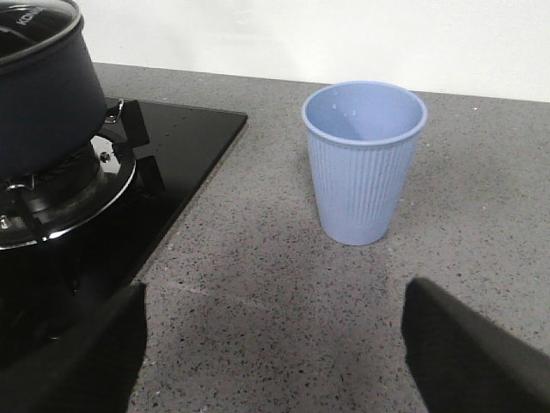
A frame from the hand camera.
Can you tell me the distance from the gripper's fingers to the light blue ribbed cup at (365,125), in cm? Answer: 23.1
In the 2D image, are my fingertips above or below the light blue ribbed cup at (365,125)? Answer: below
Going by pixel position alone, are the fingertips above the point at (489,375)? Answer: yes
